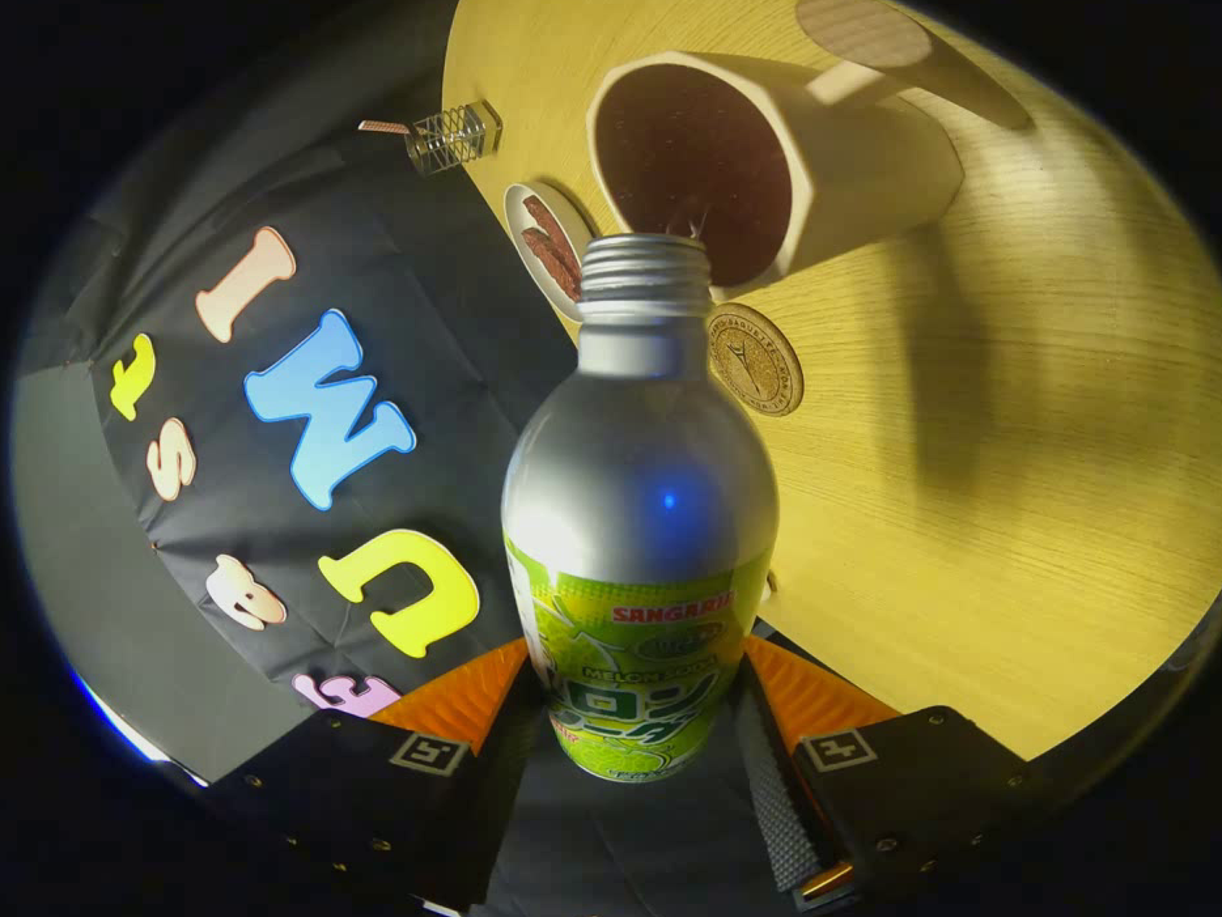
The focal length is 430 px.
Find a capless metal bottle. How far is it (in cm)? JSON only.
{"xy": [639, 491], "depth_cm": 7.7}
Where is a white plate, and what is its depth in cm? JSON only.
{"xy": [563, 209], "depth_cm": 31.8}
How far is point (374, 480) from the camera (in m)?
0.70
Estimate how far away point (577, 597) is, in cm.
8.4
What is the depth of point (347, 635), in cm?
75.5
